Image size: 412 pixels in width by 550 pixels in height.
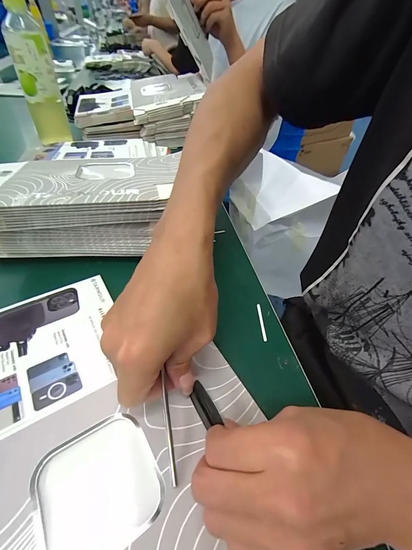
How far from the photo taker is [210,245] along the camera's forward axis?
185 millimetres

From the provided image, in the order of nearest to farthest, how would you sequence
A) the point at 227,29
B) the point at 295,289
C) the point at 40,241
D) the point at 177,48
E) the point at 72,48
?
the point at 40,241 < the point at 227,29 < the point at 295,289 < the point at 177,48 < the point at 72,48

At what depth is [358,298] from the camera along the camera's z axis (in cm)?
23.4

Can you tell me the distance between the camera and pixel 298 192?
2.201 ft

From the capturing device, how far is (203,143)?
0.219m

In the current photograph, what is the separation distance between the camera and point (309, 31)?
19.7 cm

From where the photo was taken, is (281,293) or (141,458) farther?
(281,293)

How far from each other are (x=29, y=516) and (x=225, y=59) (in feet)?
3.687

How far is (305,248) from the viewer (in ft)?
2.450

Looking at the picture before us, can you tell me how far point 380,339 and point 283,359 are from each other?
3.31 inches

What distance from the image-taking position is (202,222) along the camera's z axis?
184 millimetres

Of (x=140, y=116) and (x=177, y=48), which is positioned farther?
(x=177, y=48)

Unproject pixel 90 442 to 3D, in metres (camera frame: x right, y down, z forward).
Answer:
(-0.080, 0.116, 0.183)

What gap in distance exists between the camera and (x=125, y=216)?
0.284m

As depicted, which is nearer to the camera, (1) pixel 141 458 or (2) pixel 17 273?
(1) pixel 141 458

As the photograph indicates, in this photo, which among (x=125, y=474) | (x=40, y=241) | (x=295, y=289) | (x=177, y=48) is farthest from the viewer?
(x=177, y=48)

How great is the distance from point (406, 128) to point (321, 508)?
8.59 inches

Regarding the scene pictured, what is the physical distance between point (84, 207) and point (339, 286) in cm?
26.6

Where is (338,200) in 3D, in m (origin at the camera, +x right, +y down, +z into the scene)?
(0.127, -0.071, 0.249)

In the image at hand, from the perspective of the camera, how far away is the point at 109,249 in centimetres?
30.1

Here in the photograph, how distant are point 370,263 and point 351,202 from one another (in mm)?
55

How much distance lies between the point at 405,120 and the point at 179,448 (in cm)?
26.4

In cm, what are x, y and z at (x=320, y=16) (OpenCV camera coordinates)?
(8.4, -18.8, 19.1)
